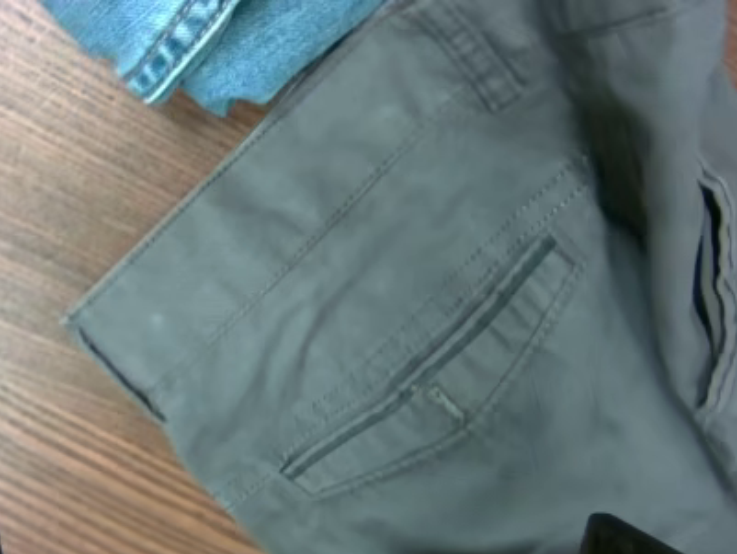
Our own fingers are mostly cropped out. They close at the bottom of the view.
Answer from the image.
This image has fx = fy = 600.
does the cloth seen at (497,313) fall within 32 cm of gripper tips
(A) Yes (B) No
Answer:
(A) Yes
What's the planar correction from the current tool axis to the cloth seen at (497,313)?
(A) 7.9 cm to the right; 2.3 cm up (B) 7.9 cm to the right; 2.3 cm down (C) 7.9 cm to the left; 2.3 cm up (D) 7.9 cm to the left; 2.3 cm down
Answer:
(B) 7.9 cm to the right; 2.3 cm down
